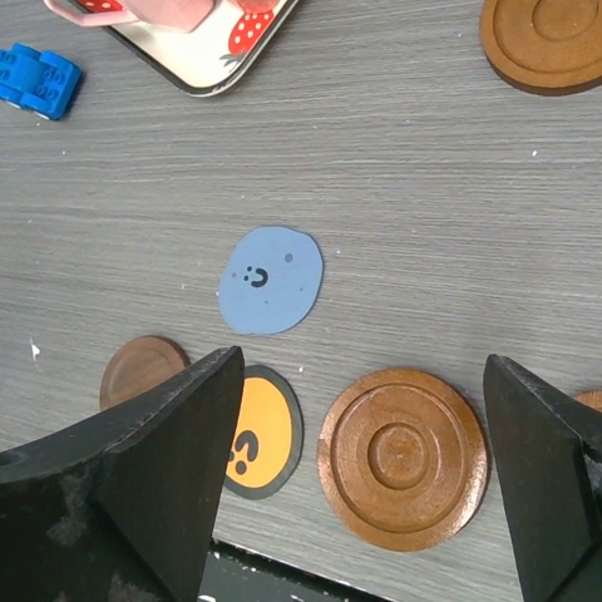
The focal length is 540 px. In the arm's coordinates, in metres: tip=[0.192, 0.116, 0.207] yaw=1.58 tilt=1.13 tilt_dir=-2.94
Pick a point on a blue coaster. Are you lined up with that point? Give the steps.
Blue coaster: at (271, 276)
Spot straight below the gripper: (487, 394)
Error right in the image ≈ -0.153 m
Error up in the image ≈ 0.087 m
Image right, in the arm's axes = (cos(yaw), sin(yaw)) = (cos(1.58), sin(1.58)) = (-0.009, 1.000)
Image up, in the arm's axes = (-sin(yaw), cos(yaw)) = (-1.000, -0.009)
Move = error right × image right + error up × image up = -0.153 × (-0.009, 1.000) + 0.087 × (-1.000, -0.009) = (-0.086, -0.154) m
Goal = tip + move = (0.192, 0.116) + (-0.086, -0.154) = (0.106, -0.038) m
Length of the move = √((-0.086)² + (-0.154)²) = 0.176 m
Lined up (within 0.02 m)? 0.176 ≥ 0.02, so no
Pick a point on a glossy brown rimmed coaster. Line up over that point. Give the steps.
Glossy brown rimmed coaster: at (400, 444)
Spot straight below the gripper: (487, 394)
Error right in the image ≈ -0.054 m
Error up in the image ≈ -0.031 m
Image right, in the arm's axes = (cos(yaw), sin(yaw)) = (cos(1.58), sin(1.58)) = (-0.009, 1.000)
Image up, in the arm's axes = (-sin(yaw), cos(yaw)) = (-1.000, -0.009)
Move = error right × image right + error up × image up = -0.054 × (-0.009, 1.000) + (-0.031) × (-1.000, -0.009) = (0.031, -0.054) m
Goal = tip + move = (0.192, 0.116) + (0.031, -0.054) = (0.223, 0.062) m
Length of the move = √(0.031² + (-0.054)²) = 0.062 m
Lined up to begin with (within 0.02 m)? 0.062 ≥ 0.02, so no
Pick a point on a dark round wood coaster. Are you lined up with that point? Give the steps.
Dark round wood coaster: at (149, 358)
Spot straight below the gripper: (487, 394)
Error right in the image ≈ -0.259 m
Error up in the image ≈ 0.031 m
Image right, in the arm's axes = (cos(yaw), sin(yaw)) = (cos(1.58), sin(1.58)) = (-0.009, 1.000)
Image up, in the arm's axes = (-sin(yaw), cos(yaw)) = (-1.000, -0.009)
Move = error right × image right + error up × image up = -0.259 × (-0.009, 1.000) + 0.031 × (-1.000, -0.009) = (-0.029, -0.259) m
Goal = tip + move = (0.192, 0.116) + (-0.029, -0.259) = (0.163, -0.143) m
Length of the move = √((-0.029)² + (-0.259)²) = 0.261 m
Lined up (within 0.02 m)? 0.261 ≥ 0.02, so no
